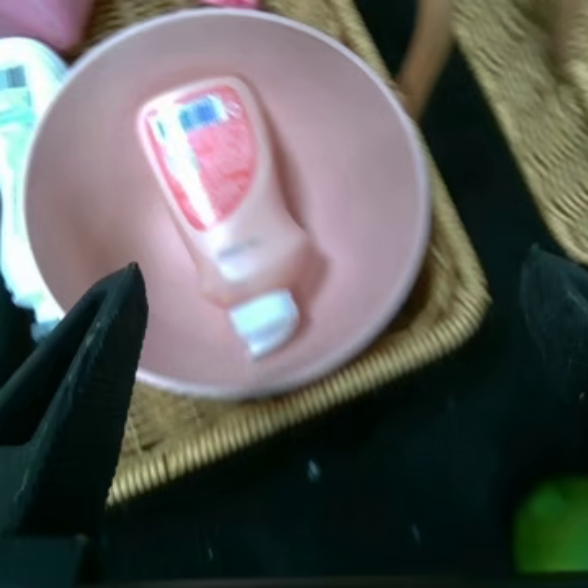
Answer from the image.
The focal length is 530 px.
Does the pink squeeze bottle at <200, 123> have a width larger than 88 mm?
No

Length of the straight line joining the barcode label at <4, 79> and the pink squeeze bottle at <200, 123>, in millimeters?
Approximately 98 mm

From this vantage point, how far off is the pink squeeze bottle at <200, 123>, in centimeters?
Approximately 22.0 cm

